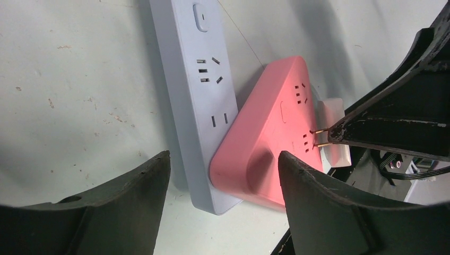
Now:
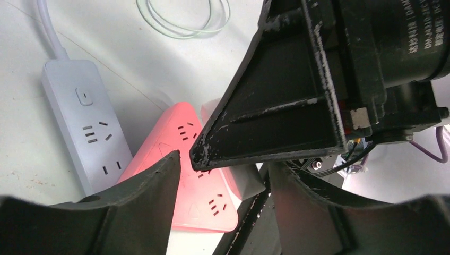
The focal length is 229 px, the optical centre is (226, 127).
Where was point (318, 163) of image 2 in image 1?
[397, 163]
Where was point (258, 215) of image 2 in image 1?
hidden
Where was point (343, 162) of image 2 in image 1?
[411, 164]
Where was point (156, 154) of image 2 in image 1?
[277, 114]
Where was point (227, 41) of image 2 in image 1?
out of view
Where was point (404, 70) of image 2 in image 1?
moved
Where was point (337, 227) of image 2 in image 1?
on the gripper
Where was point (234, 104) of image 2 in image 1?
moved
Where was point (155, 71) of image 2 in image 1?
[261, 11]
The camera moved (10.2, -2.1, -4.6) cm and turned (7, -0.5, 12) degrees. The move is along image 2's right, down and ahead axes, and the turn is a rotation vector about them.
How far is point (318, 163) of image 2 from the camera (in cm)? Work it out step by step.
In image 1: (397, 163)
Lens distortion: small
Without the rotation = (397, 163) rotated by (-7, 0.5, -12) degrees = (410, 155)
Shift in x = 410 − 318 = 92 px
Pixels from centre = 410 − 226 = 184 px
Depth = (focal length × move right − pixels from centre × move ahead) / shift = (229 × 10.2 − 184 × (-4.6)) / 92 = (2335.8 − (-846.4)) / 92 = 3182.2 / 92 = 34.6 cm
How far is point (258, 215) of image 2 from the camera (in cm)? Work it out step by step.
In image 1: hidden, so can't triangulate
Depth ≈ 29.6 cm
